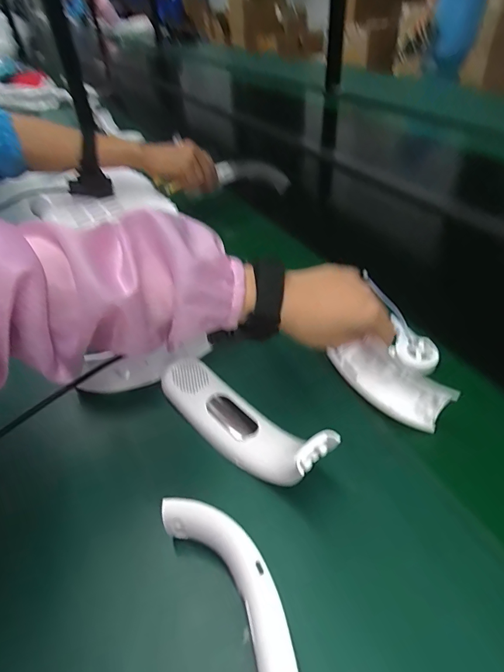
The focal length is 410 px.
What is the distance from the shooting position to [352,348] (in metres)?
0.43

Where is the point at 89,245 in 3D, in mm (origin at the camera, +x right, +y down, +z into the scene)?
(-117, -65, 291)

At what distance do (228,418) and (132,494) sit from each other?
14.6 centimetres

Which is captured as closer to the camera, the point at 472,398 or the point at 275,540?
the point at 275,540

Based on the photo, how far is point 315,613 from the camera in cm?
38.8

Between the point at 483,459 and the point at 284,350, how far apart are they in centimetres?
48.4

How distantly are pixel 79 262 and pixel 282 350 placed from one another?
0.21 m

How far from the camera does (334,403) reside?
41.8cm

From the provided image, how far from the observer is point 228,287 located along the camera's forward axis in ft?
1.02

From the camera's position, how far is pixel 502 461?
2.193ft

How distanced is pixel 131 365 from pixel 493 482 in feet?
2.00

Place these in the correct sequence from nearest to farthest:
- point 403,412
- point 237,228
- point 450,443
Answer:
point 403,412, point 450,443, point 237,228

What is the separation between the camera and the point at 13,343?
12.05 inches

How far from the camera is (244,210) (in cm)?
82.3

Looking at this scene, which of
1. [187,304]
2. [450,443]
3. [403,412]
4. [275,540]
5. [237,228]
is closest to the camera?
[187,304]

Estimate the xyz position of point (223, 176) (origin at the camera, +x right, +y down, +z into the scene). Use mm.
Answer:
(-52, -288, 731)

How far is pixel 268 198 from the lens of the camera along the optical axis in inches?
33.00

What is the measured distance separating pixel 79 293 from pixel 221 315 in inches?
4.05

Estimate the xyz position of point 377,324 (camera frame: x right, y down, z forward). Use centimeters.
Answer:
(11.3, -1.0, 36.4)

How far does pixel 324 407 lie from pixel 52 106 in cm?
189.4

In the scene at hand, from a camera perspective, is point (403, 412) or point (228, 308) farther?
point (403, 412)

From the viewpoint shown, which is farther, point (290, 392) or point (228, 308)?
point (290, 392)

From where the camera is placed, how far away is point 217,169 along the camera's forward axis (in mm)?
715
